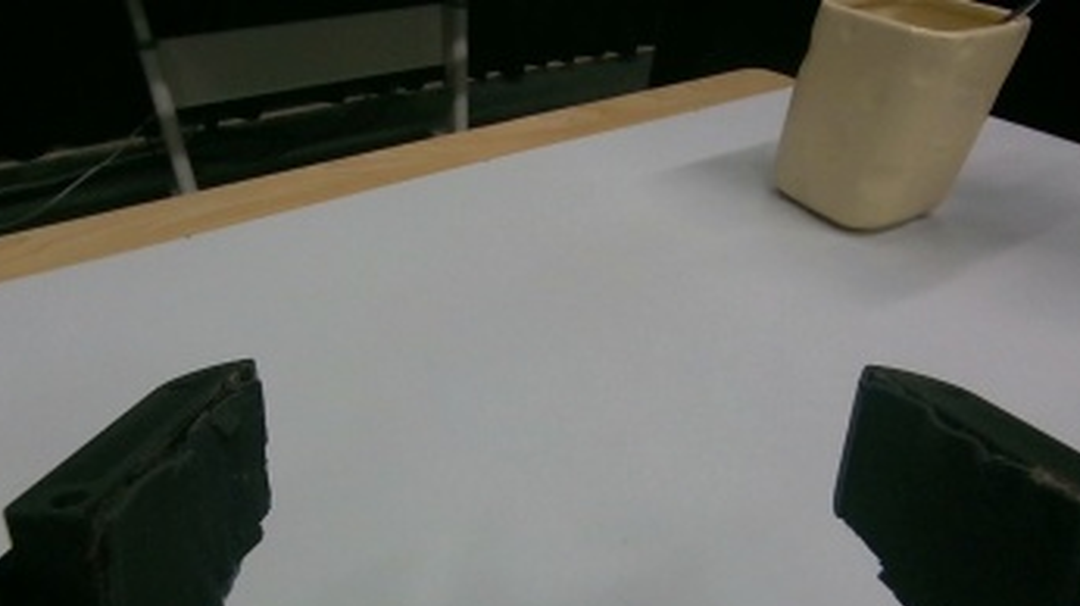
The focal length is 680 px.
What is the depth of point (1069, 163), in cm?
48.0
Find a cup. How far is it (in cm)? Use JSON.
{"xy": [909, 57], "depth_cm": 33.4}
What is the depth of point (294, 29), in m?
1.584
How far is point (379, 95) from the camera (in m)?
2.248
